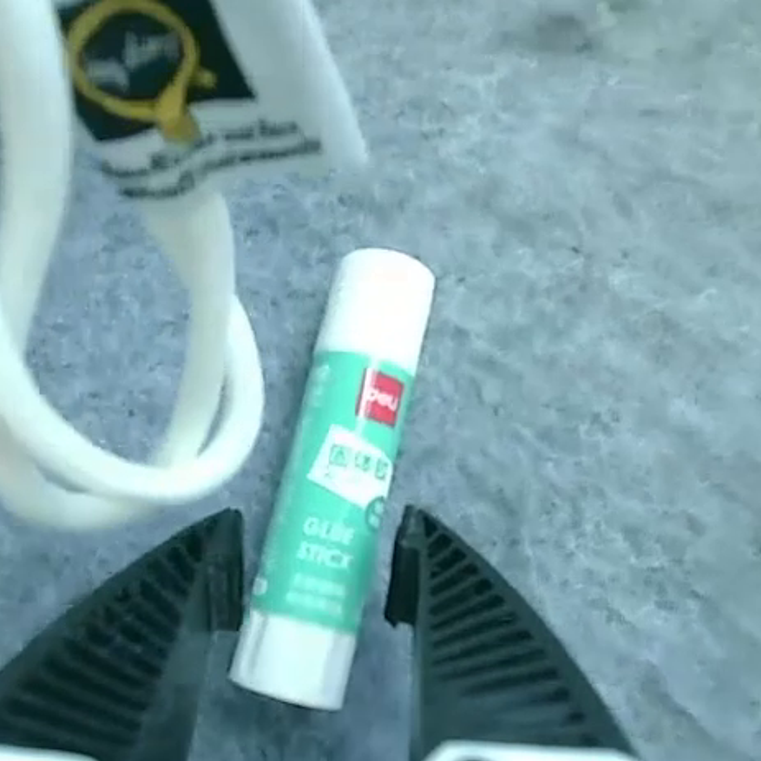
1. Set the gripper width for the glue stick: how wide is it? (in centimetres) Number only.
1.9
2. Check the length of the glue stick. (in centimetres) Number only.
8.3
